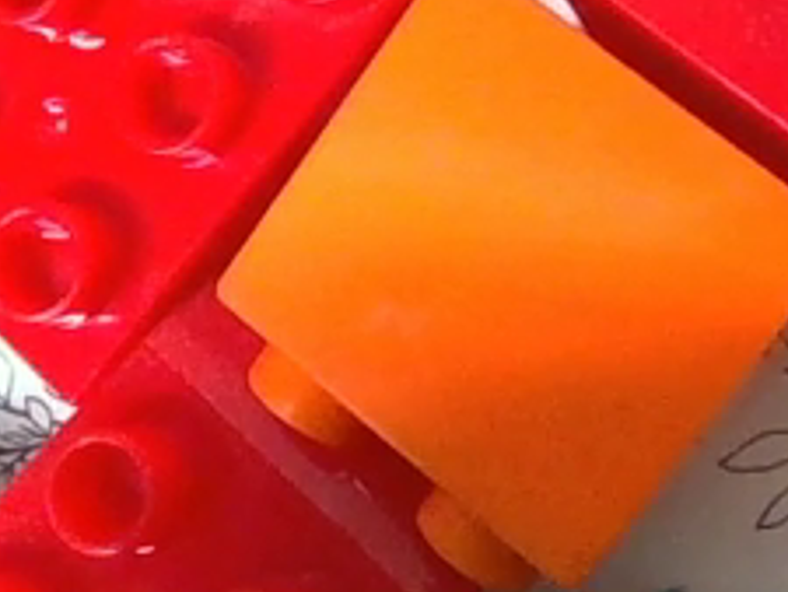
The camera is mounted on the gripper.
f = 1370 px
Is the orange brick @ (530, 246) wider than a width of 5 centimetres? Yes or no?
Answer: no
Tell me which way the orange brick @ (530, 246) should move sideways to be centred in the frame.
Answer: left
